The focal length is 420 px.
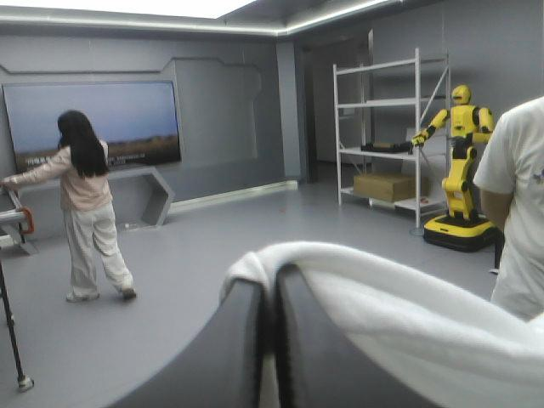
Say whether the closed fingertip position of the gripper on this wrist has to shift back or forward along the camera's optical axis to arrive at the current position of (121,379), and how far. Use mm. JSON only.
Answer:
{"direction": "forward", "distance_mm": 2335}

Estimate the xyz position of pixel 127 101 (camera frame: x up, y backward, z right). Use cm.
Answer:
(97.6, -504.4, -169.0)

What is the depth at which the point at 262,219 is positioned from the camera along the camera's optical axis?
207.50 inches

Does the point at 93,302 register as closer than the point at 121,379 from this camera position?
No

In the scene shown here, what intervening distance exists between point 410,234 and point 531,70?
1.856 m

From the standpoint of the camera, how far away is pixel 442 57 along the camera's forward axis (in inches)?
164.50

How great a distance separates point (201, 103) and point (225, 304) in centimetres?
564.1

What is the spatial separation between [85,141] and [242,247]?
6.826ft

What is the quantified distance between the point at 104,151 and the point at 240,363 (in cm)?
307.8

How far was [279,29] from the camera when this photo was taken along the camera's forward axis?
5549 millimetres

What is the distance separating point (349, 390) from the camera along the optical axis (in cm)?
6.2

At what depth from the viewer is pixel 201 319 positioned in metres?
3.053

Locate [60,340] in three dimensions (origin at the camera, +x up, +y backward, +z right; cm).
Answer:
(-108.7, -293.2, -143.4)

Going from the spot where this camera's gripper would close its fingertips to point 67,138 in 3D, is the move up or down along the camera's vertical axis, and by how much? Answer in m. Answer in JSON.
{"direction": "up", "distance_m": 0.331}

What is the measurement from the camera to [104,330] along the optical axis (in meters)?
3.013

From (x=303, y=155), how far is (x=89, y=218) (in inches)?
143.70

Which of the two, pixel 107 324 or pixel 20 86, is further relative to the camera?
pixel 20 86

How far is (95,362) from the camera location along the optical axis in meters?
2.638

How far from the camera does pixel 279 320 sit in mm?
97

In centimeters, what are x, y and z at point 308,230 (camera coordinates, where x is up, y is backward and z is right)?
(-54.0, -474.8, 45.5)

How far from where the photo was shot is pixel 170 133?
17.554ft

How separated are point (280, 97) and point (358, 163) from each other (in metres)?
1.468

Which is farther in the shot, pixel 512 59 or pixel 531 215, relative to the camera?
pixel 512 59

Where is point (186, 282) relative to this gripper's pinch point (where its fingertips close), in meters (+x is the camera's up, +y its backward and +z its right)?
(-0.838, -3.555, -0.718)

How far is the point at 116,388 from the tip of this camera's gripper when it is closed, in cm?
266.5

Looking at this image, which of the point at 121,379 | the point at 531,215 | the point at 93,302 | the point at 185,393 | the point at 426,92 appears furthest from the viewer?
the point at 426,92

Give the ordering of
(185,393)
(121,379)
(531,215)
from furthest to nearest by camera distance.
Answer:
(121,379)
(531,215)
(185,393)
